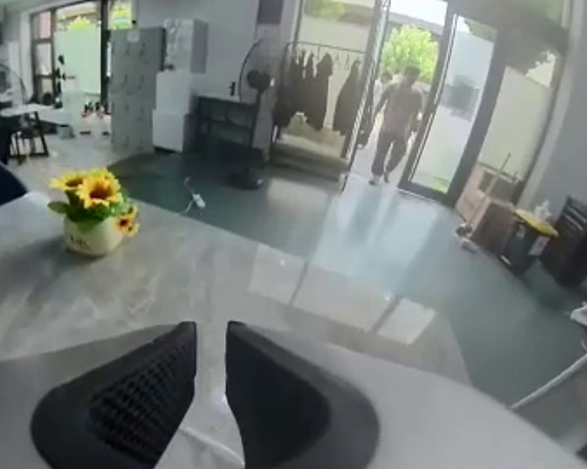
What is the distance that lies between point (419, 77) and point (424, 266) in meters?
2.310

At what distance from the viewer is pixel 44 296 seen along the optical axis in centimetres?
32.7

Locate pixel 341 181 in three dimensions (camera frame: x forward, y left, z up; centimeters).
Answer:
(338.7, -62.5, 66.2)

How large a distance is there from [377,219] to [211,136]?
2221 millimetres

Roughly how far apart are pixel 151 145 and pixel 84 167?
1.008 meters

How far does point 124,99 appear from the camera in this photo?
2.788 m

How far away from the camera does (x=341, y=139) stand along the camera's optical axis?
3.395m

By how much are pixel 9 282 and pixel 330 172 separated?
344.4cm

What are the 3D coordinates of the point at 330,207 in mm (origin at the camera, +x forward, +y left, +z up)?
(2708, -382, 266)

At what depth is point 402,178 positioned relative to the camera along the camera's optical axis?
3619 millimetres

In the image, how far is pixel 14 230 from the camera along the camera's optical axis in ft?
1.294

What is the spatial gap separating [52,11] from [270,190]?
5.432m

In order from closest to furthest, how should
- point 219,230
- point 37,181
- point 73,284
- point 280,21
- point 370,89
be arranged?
point 73,284, point 219,230, point 37,181, point 280,21, point 370,89

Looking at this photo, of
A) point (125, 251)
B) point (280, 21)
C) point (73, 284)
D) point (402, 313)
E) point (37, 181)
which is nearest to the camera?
point (73, 284)

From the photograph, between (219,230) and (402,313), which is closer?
(402,313)

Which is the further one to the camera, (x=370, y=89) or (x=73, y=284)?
(x=370, y=89)

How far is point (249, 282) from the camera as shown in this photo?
538 mm

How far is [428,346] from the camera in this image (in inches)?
20.56

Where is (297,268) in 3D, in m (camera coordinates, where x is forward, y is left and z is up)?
(0.616, -0.011, -0.078)

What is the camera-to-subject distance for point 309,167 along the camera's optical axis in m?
3.458

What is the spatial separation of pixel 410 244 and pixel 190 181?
7.300 ft

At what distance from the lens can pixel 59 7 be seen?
92.07 inches

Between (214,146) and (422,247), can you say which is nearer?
(422,247)
